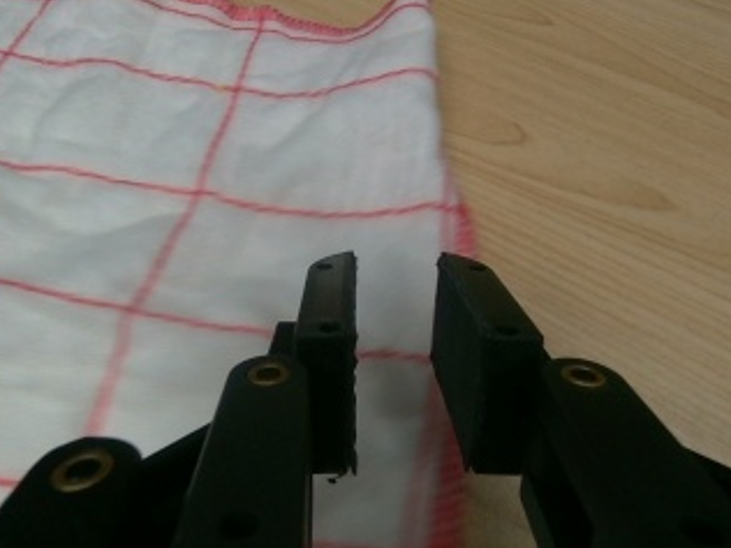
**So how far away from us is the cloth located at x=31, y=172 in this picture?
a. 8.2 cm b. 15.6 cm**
b.

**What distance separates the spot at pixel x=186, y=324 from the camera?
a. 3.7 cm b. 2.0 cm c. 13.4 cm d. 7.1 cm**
c.

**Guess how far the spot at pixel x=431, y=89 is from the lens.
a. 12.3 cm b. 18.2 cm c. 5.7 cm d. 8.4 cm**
b.

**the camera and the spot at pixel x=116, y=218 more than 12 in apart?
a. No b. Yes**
a.

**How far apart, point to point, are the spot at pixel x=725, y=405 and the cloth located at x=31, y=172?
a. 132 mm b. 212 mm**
b.

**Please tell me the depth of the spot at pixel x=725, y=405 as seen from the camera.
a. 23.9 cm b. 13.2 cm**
b.

